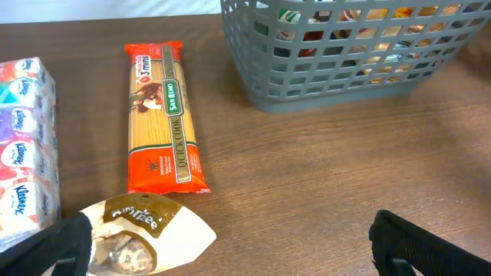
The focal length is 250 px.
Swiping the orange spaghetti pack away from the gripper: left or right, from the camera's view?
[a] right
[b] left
b
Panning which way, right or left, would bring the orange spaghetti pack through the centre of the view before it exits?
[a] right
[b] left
b
